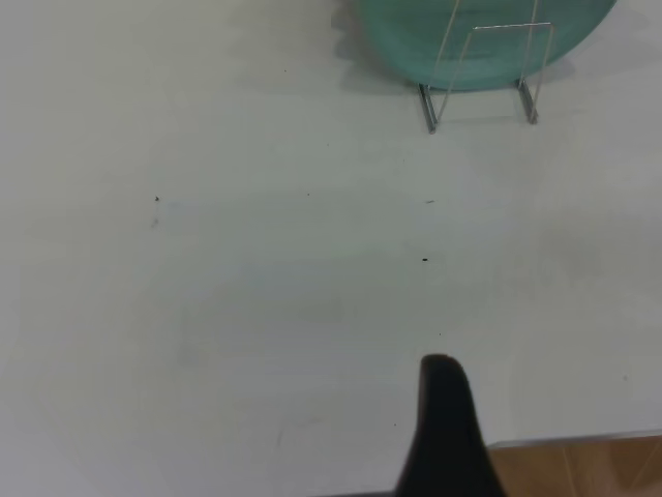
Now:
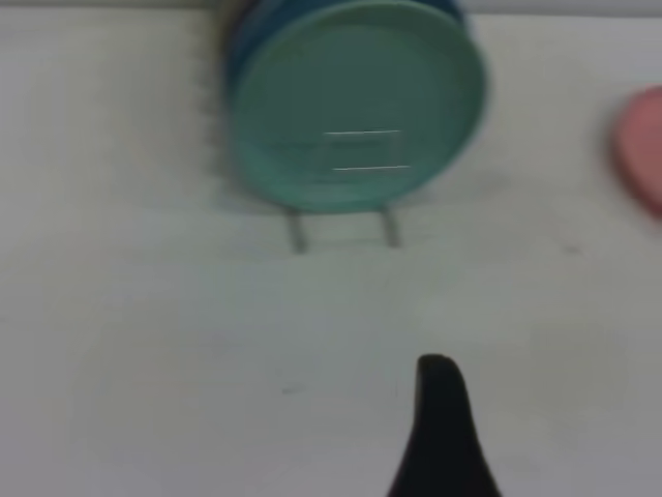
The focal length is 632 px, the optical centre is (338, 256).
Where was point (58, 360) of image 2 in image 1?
[209, 230]
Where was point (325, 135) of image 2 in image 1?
[460, 0]
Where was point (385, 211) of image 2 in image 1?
[522, 88]
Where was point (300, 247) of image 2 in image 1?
[432, 127]
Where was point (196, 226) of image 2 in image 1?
[328, 108]
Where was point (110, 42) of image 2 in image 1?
out of view
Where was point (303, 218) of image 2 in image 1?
[434, 97]
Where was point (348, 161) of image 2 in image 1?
[483, 30]
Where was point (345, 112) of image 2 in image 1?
out of view
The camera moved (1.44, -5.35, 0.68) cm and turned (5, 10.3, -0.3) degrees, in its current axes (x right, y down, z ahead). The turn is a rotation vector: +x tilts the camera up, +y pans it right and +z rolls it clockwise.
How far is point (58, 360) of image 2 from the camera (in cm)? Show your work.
Same point in image 1: (209, 230)
Lens distortion: small
Corrected for the turn = (209, 230) rotated by (-5, -10.3, 0.3) degrees = (85, 284)
Parallax in y = 284 - 360 = -76 px
Pixels from centre = 284 - 256 = 28 px
Depth = (focal length * move down - pixels from centre * move ahead) / parallax = (632 * (-5.35) - 28 * 0.68) / (-76) = (-3381.2 - 19.04) / (-76) = -3400.24 / (-76) = 44.7 cm
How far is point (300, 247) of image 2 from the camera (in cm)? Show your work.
Same point in image 1: (432, 127)
Lens distortion: small
Corrected for the turn = (432, 127) rotated by (-5, -10.3, 0.3) degrees = (318, 185)
Parallax in y = 185 - 247 = -62 px
Pixels from centre = 185 - 256 = -71 px
Depth = (focal length * move down - pixels from centre * move ahead) / parallax = (632 * (-5.35) - (-71) * 0.68) / (-62) = (-3381.2 - (-48.28)) / (-62) = -3332.92 / (-62) = 53.8 cm
